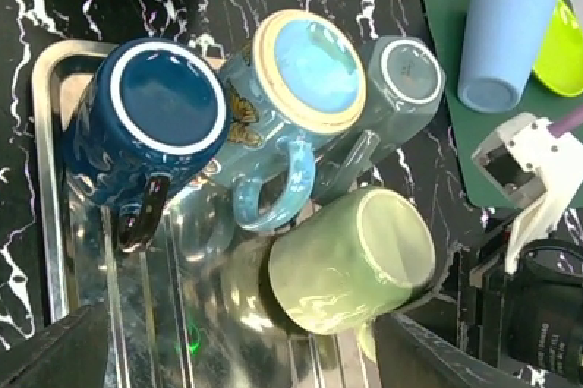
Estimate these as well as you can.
The arm sets a ruler down so it separates the black handle at (138, 224) from the pale green mug at (356, 261). Which side of the ruler is the black handle at (138, 224) on in the image, right or left? Format: JSON
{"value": "left"}
If a spotlight sweeping sideways lit the black handle at (138, 224) first and then the pale green mug at (356, 261), which way was it moving, right or left? Format: JSON
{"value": "right"}
